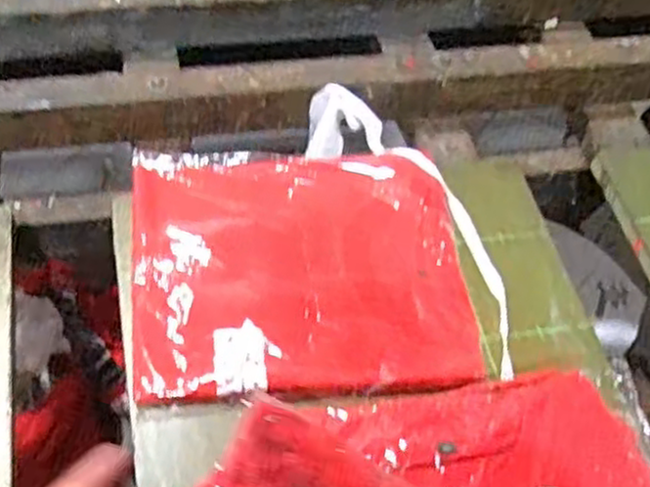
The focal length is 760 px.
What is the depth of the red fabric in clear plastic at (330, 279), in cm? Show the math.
Edge pixels: (130, 294), (469, 294)
Actual span: about 29.5 cm
Span in the image = 469 - 130 = 339 px
Depth = focal length * actual span / span in the image = 760 * 29.5 / 339 = 66.1 cm
